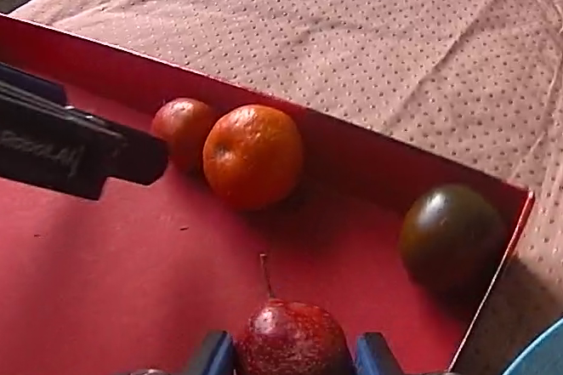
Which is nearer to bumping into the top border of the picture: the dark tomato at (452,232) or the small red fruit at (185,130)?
the small red fruit
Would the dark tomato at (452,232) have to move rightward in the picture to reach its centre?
no
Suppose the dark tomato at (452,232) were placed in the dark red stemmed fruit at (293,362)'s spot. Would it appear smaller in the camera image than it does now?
no
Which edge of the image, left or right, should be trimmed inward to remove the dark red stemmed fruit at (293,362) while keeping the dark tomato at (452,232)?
left
